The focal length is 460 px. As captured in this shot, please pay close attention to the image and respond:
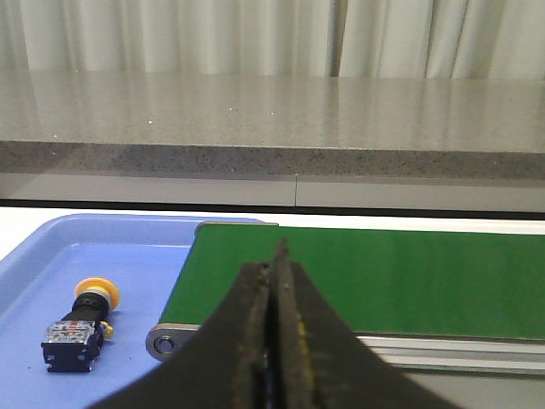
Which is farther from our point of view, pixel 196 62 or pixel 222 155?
pixel 196 62

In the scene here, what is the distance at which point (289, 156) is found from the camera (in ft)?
1.967

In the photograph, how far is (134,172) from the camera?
0.617 meters

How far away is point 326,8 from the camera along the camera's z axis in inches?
41.93

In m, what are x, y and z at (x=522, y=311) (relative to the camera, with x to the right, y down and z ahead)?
(0.177, 0.075, 0.332)

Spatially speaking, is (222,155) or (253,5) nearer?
(222,155)

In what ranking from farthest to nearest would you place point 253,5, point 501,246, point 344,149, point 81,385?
point 253,5
point 344,149
point 501,246
point 81,385

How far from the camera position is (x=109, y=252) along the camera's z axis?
0.525m

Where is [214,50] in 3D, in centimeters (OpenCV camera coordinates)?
(-14.5, -38.4, 114.1)

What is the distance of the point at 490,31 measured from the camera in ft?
3.599

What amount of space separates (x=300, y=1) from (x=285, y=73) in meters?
0.171

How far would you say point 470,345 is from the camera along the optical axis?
0.305 meters

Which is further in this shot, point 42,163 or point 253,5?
point 253,5

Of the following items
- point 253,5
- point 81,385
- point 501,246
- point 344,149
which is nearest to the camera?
point 81,385

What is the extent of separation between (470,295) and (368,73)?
2.963 ft

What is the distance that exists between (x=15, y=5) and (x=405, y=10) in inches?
36.06

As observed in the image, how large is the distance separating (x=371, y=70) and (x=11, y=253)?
3.080 feet

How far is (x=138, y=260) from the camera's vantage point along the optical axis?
1.672ft

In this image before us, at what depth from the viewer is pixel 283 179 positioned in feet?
2.028

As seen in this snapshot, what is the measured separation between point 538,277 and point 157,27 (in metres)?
1.002

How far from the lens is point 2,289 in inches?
16.79

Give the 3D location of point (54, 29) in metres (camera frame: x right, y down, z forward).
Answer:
(-0.525, -0.421, 1.105)

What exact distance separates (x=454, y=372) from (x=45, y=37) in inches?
45.70
